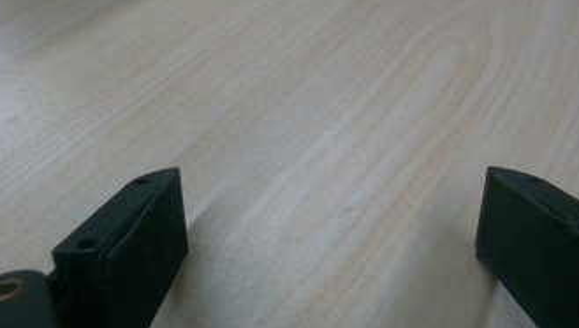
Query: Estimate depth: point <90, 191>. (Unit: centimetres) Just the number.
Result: 11.5
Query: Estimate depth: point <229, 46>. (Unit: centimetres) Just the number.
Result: 14.7
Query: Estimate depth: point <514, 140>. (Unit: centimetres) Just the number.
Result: 12.2
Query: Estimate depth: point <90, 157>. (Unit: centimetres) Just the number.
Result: 12.1
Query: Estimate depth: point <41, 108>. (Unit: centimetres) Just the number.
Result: 13.2
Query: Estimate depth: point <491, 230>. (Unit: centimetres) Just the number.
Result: 8.6
